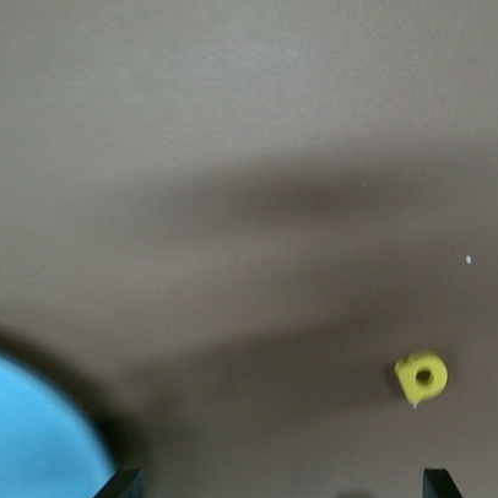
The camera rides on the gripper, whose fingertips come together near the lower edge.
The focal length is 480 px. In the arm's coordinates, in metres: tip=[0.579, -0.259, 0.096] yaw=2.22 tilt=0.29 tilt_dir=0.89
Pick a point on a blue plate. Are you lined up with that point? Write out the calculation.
Blue plate: pixel (11, 459)
Where the gripper would land: (281, 353)
Error right in the picture ≈ -0.147 m
Error up in the picture ≈ -0.049 m
Picture right, in the arm's axes = (cos(yaw), sin(yaw)) = (cos(2.22), sin(2.22)) = (-0.605, 0.797)
Picture up, in the arm's axes = (-sin(yaw), cos(yaw)) = (-0.797, -0.605)
Move = error right * picture right + error up * picture up = -0.147 * (-0.605, 0.797) + (-0.049) * (-0.797, -0.605) = (0.128, -0.088) m
New position = tip + move = (0.579, -0.259) + (0.128, -0.088) = (0.707, -0.347) m
Length of the move = sqrt(0.128^2 + (-0.088)^2) = 0.155 m
Lined up (within 0.02 m)? 0.155 >= 0.02, so no
